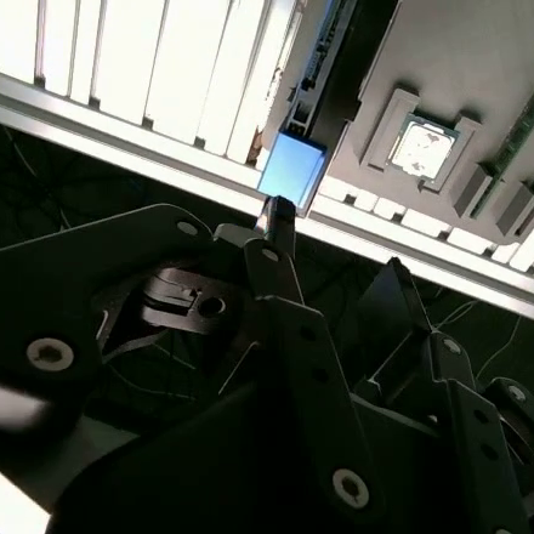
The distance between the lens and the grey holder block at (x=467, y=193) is 33.5 centimeters.
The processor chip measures 3.6 centimeters across.
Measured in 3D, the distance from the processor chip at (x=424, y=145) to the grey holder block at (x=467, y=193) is 4.8 centimeters.
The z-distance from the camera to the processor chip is 32.1 centimeters.
